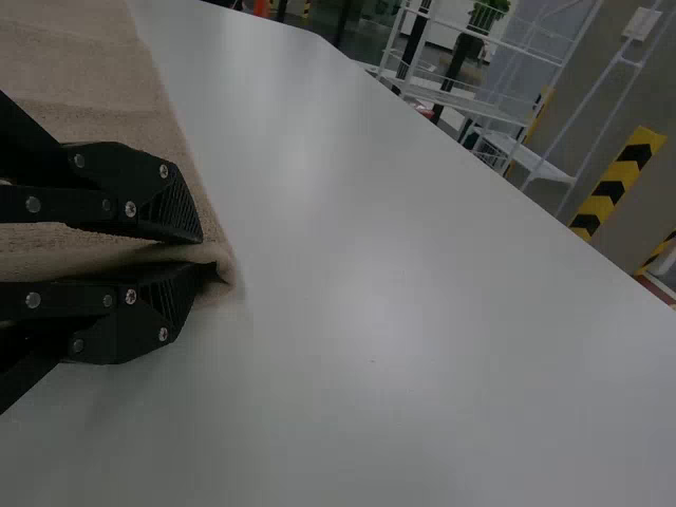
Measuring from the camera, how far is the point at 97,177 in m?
0.121

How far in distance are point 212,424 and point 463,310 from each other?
0.162m

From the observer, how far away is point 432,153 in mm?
498

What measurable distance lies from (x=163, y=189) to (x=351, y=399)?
4.46 inches

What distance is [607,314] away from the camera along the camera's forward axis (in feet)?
0.986

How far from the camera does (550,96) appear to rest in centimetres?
224.7

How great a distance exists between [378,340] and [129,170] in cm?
13.7

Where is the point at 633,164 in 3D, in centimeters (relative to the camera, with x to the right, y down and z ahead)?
(134.1, -40.2, 190.2)

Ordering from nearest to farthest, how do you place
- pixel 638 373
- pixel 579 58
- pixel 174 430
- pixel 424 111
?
1. pixel 174 430
2. pixel 638 373
3. pixel 424 111
4. pixel 579 58

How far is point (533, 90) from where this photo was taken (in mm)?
2395

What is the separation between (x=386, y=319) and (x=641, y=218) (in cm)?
250.3

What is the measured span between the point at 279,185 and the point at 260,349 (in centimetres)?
16.4

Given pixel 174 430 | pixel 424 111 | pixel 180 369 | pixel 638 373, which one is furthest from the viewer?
pixel 424 111

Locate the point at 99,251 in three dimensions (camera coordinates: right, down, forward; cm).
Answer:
(-10.9, 0.0, 18.5)

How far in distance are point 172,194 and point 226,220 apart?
10.3 centimetres

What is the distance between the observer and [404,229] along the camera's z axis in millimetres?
318

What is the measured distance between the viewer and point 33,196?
102 mm

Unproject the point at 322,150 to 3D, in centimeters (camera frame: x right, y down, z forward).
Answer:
(-1.9, -9.8, 40.4)

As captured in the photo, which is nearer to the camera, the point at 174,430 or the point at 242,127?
the point at 174,430

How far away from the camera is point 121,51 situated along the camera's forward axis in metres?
0.440

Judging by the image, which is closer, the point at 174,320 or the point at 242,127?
the point at 174,320

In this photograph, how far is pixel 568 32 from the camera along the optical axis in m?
2.153
